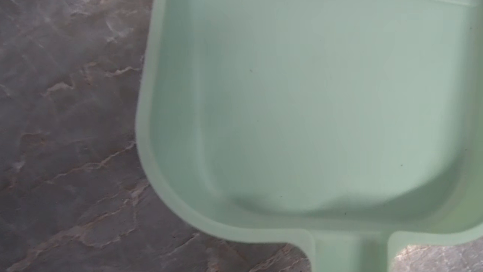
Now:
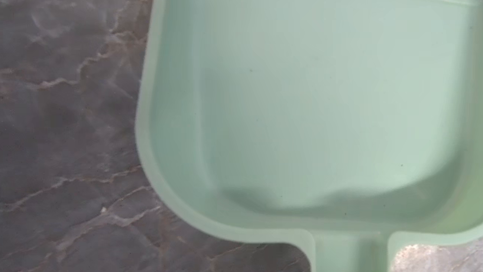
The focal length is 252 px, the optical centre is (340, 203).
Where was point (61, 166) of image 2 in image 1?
[132, 133]
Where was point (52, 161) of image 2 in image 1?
[125, 129]
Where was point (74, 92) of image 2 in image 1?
[138, 77]
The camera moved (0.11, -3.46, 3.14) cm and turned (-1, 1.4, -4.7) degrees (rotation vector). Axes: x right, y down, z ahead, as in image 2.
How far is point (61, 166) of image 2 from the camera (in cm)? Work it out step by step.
Same point in image 1: (132, 133)
Lens distortion: small
With the camera's turn undone = (132, 133) rotated by (1, -1.4, 4.7) degrees = (127, 109)
Parallax in x = 127 - 61 = 66 px
Pixels from centre = 127 - 340 = -213 px
Depth = (focal length * move right - pixels from centre * move ahead) / parallax = (252 * 0.11 - (-213) * 3.14) / 66 = (27.72 - (-668.82)) / 66 = 696.54 / 66 = 10.6 cm
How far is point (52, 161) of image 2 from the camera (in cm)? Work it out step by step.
Same point in image 1: (125, 129)
Lens distortion: small, but non-square pixels can throw off triangulation
Depth by eye: about 10.6 cm
